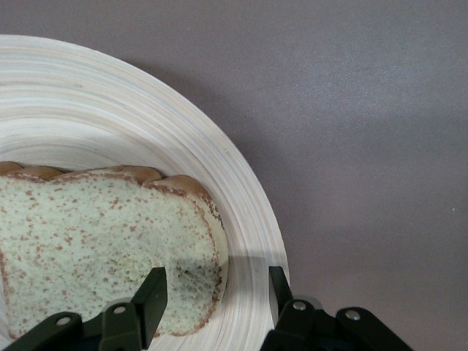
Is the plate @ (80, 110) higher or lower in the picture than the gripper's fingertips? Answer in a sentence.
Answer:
The plate @ (80, 110) is higher in the picture.
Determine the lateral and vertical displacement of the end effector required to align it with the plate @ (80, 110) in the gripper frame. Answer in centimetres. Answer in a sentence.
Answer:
To line the gripper up with the plate @ (80, 110) in its own frame, it should move 7.8 cm to the left and 9.8 cm up.
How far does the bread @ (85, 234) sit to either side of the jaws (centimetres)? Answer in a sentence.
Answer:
The lateral shift required before the jaws line up with the bread @ (85, 234) is 7.7 cm to the left.
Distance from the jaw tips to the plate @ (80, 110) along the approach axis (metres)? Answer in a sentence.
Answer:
The axial distance from the jaws to the plate @ (80, 110) is 0.009 m.
